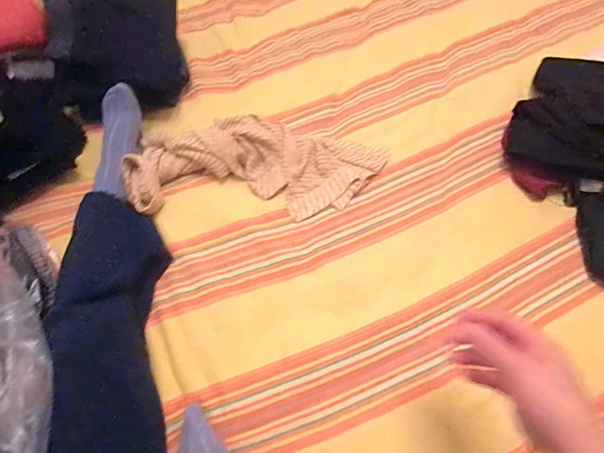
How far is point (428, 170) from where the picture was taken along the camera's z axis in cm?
68.8

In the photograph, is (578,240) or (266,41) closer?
(578,240)

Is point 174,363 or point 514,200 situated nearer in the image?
point 174,363

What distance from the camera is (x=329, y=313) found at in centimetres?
56.2

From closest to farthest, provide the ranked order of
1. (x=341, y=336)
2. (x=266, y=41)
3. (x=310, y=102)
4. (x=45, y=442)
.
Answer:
(x=45, y=442)
(x=341, y=336)
(x=310, y=102)
(x=266, y=41)

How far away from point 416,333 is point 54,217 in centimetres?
65.5

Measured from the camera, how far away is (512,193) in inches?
26.34

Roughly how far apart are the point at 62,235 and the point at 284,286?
1.337 ft

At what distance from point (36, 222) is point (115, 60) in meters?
0.357

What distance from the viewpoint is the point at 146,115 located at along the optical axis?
2.241 feet

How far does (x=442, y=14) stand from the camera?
0.866 m

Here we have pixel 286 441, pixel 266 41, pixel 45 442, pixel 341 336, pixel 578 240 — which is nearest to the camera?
pixel 45 442

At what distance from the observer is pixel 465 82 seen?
2.616 feet

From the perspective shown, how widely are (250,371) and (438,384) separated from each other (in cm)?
26.1

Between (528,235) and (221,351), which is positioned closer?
(221,351)

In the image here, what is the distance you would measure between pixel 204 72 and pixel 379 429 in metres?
0.751

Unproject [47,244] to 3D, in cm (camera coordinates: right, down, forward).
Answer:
(-44.0, 3.1, 57.2)

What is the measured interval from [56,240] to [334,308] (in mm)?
497

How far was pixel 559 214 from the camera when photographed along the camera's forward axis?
65.3 centimetres

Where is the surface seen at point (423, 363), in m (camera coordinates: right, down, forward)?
(0.169, 0.195, 0.522)

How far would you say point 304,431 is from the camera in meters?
0.492

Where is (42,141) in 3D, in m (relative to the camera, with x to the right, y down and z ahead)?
(-0.484, -0.159, 0.618)

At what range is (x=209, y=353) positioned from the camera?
52.3 cm
